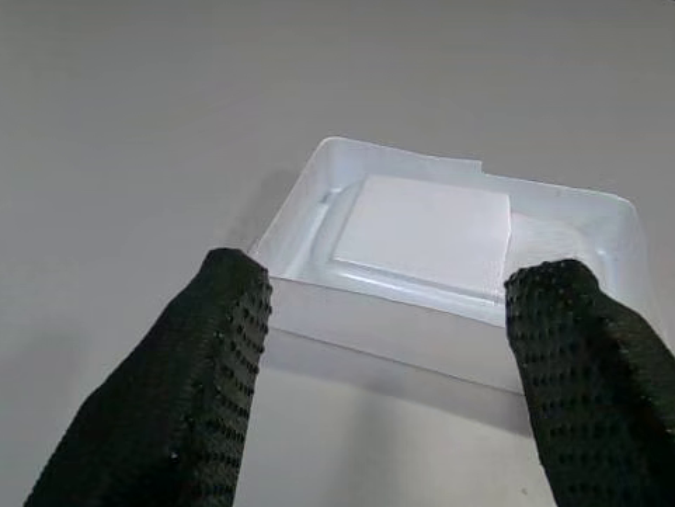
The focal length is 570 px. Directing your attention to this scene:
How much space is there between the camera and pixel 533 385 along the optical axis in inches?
3.64

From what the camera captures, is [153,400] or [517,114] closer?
[153,400]

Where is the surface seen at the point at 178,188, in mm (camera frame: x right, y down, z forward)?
(-82, -33, 295)

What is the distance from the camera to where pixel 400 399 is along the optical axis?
7.66 inches

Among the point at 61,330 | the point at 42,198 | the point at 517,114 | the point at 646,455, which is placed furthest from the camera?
the point at 517,114

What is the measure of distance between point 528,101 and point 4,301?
34.8 centimetres

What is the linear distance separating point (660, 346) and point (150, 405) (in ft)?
0.203

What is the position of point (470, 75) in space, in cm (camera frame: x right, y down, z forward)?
(10.5, -14.1, 44.5)

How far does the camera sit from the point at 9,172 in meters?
0.300

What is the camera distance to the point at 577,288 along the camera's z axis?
0.085 meters

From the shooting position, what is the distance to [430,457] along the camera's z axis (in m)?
0.178

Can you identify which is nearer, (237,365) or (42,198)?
(237,365)

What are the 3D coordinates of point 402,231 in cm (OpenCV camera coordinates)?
(2.5, -0.9, 22.0)

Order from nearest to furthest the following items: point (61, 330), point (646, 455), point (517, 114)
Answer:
point (646, 455) → point (61, 330) → point (517, 114)

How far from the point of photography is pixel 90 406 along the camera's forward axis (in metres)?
0.065

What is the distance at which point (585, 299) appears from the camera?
82 mm

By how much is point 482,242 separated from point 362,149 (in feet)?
0.285

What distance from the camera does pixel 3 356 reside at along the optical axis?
0.667 feet

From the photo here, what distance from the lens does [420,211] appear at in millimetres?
231

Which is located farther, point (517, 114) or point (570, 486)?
point (517, 114)

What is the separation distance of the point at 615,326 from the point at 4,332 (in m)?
0.211

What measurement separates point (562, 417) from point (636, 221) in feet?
0.666

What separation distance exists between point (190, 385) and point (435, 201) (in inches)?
7.28
